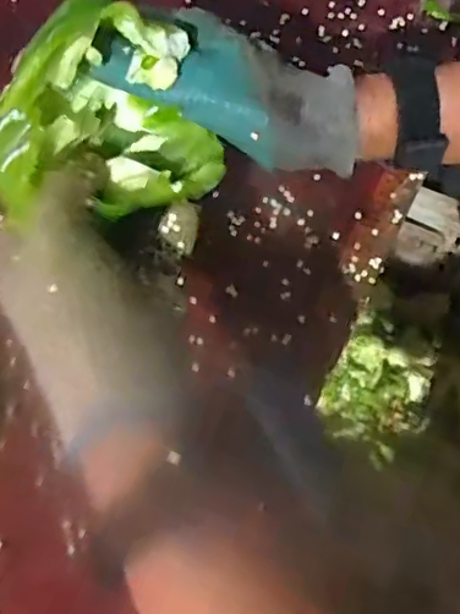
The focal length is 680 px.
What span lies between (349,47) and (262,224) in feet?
0.51

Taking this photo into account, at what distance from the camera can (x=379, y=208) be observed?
458 mm

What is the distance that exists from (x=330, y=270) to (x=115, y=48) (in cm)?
22.0

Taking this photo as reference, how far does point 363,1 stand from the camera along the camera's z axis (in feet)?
1.63

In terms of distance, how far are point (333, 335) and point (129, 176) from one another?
0.606ft

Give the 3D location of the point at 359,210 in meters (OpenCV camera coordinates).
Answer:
(0.089, -0.067, 0.459)

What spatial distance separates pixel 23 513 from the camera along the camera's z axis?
44.0cm

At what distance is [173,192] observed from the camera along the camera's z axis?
0.33 m

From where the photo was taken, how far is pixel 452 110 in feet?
1.02

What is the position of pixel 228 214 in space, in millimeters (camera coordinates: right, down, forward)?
(-1, -65, 467)

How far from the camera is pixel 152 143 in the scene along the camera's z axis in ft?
1.12

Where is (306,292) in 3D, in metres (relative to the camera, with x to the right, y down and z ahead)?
(0.052, -0.011, 0.455)

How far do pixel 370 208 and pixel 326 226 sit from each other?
3.3 centimetres

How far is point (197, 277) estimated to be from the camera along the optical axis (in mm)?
457

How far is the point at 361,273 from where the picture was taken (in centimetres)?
45.3

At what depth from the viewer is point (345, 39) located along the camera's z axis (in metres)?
0.49
